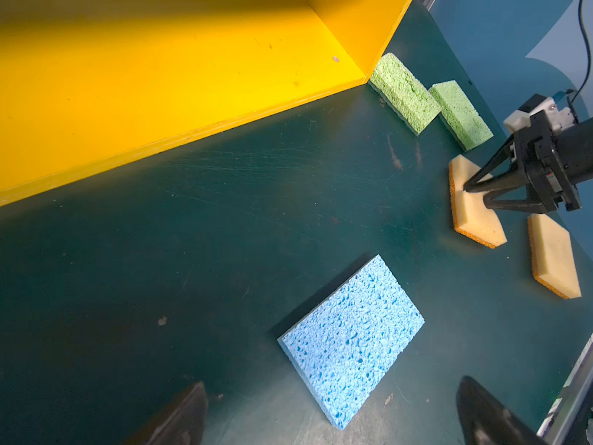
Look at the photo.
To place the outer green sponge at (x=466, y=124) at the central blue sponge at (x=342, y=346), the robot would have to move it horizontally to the left in the image.
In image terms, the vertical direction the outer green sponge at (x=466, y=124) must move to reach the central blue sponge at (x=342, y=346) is down.
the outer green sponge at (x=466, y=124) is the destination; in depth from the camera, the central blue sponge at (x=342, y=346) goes farther
